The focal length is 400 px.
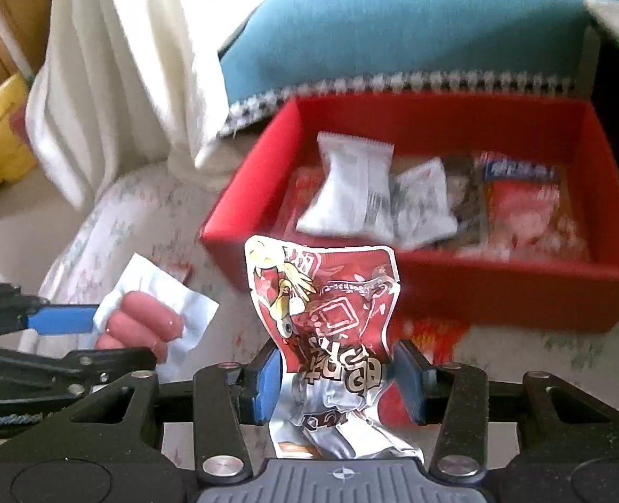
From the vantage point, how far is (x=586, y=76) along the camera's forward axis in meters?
0.288

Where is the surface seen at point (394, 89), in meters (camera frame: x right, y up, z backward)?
(0.074, 0.147, -0.333)

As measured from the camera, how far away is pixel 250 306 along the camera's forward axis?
0.306 metres

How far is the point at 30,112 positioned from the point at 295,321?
51.4 centimetres

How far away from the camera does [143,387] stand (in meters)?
0.081

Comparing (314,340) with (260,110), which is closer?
(314,340)

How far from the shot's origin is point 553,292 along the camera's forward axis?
190 mm

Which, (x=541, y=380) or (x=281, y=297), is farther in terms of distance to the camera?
(x=281, y=297)

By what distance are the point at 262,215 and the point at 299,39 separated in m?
0.164

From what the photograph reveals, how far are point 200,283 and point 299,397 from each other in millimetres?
225

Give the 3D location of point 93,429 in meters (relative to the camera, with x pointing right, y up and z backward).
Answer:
(-0.041, -0.032, -0.061)

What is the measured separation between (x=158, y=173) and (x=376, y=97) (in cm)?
28.0

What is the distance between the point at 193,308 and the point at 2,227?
54.59 inches

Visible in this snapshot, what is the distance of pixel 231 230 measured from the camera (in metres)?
0.296

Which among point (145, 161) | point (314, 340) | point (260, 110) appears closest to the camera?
point (314, 340)

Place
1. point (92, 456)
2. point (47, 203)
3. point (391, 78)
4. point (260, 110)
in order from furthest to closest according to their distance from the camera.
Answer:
point (47, 203) > point (260, 110) > point (391, 78) > point (92, 456)

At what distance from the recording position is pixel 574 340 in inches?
8.61

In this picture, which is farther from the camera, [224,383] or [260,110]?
[260,110]

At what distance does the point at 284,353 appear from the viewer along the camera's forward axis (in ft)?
0.437

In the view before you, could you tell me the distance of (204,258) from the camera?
351 mm

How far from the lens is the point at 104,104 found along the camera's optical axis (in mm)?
406

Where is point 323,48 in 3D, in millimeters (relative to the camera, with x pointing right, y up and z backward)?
(10, 182, -325)

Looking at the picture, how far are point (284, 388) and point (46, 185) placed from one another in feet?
4.578
